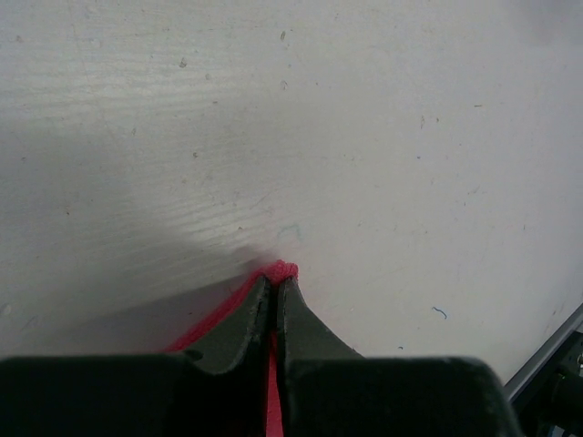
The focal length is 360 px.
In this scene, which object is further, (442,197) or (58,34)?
(442,197)

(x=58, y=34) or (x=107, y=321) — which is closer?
(x=58, y=34)

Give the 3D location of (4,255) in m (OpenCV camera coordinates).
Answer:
(-0.084, 0.010, 0.100)

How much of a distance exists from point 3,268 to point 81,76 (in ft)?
0.197

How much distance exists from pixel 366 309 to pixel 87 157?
0.511ft

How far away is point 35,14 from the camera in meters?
0.096

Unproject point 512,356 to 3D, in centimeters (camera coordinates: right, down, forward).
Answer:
(21.7, 13.6, 35.4)

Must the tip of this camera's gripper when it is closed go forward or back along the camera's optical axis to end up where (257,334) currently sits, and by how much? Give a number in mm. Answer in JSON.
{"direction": "back", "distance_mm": 60}

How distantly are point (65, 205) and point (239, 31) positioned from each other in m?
0.085

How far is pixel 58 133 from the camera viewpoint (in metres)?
0.103

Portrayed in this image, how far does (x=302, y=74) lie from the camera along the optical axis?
0.493ft

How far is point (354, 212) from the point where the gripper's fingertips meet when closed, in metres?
0.059

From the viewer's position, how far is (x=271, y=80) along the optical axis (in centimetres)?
14.2

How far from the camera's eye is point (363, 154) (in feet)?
0.589

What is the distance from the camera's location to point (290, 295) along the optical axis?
11.7 centimetres

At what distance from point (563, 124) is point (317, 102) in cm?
30.3

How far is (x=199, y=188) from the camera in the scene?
0.431 feet

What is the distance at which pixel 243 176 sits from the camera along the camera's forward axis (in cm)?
14.1

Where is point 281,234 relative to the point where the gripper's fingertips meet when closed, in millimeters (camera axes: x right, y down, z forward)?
(1, -19, 9)

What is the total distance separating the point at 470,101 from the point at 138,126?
8.14 inches

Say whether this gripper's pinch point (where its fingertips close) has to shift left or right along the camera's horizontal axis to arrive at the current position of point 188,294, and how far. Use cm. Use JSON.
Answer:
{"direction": "left", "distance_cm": 3.4}

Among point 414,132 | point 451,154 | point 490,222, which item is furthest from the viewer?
point 490,222

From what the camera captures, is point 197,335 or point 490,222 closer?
point 197,335

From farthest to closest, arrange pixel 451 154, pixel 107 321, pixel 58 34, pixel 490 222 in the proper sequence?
pixel 490 222
pixel 451 154
pixel 107 321
pixel 58 34

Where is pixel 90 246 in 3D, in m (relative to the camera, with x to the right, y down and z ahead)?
(-0.066, 0.008, 0.113)

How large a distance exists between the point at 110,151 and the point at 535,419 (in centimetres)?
49.3

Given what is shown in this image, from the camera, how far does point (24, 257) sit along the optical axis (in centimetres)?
10.3
